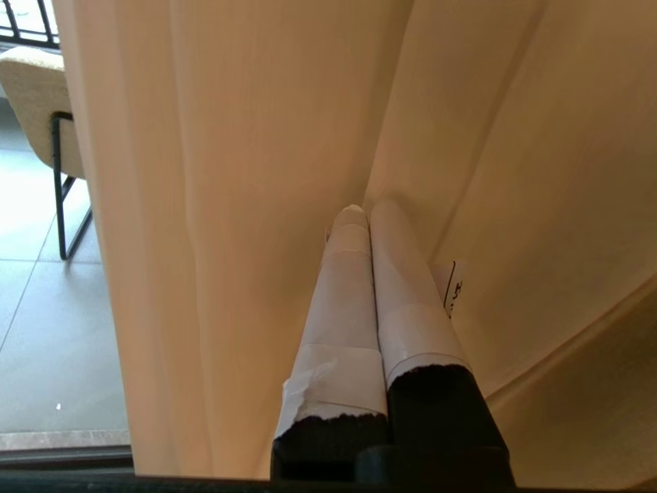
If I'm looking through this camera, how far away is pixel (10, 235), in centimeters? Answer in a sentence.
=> Looking through the camera, pixel (10, 235) is about 157.5 centimeters away.
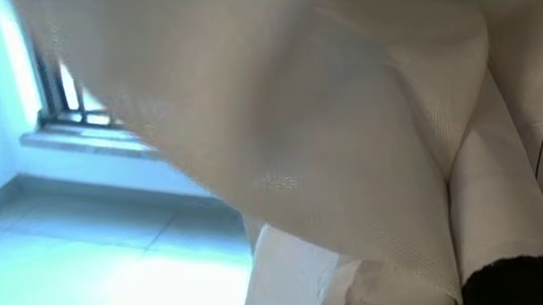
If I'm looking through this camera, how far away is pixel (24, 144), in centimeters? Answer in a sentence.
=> Looking through the camera, pixel (24, 144) is about 251.8 centimeters away.
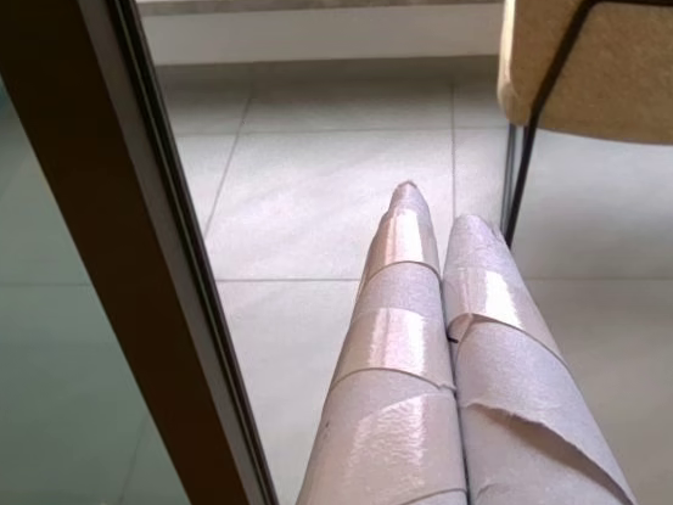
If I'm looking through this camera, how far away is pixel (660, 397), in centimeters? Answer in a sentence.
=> Looking through the camera, pixel (660, 397) is about 144.8 centimeters away.
